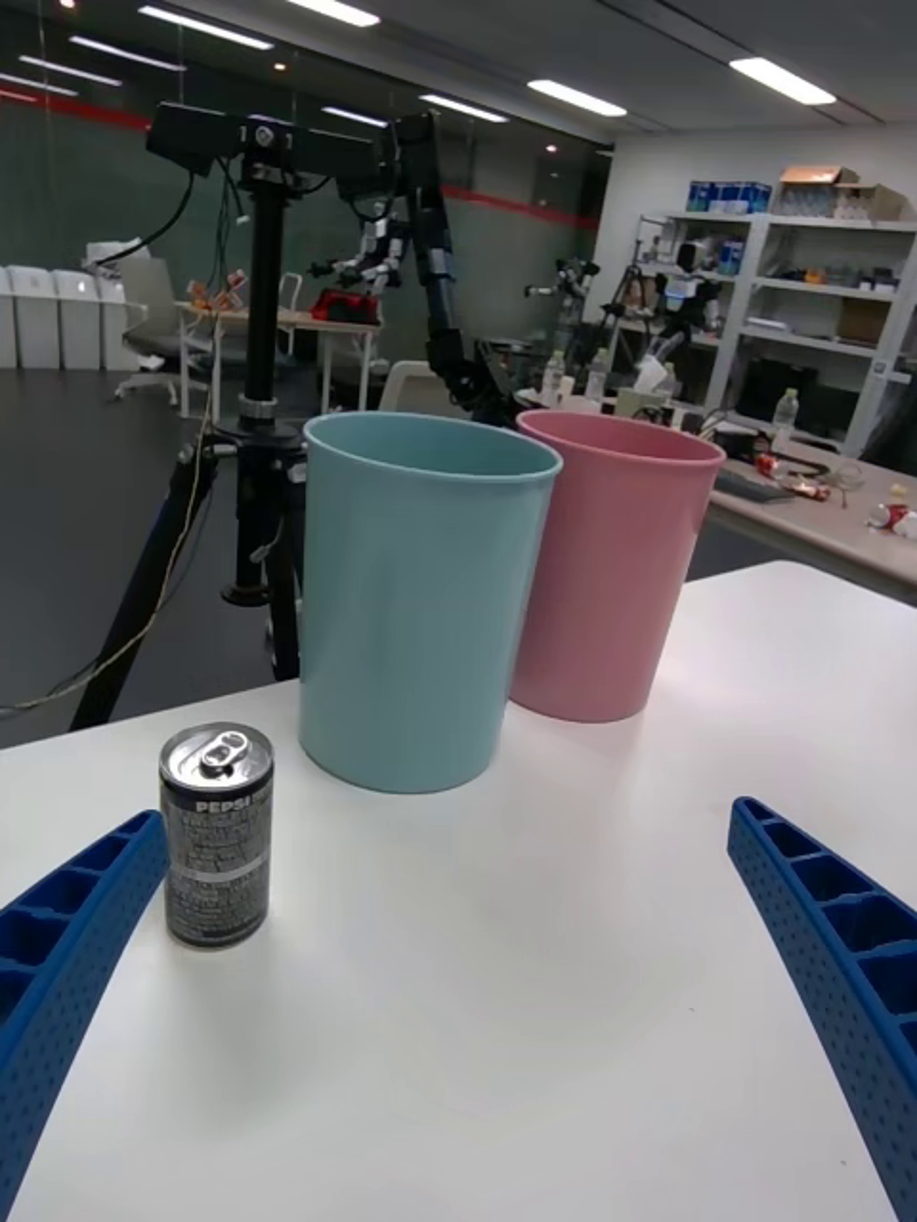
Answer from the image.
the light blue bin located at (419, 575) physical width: 14 cm
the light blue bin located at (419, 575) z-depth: 43 cm
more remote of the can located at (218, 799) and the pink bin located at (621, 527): The pink bin
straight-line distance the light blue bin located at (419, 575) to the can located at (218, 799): 17 cm
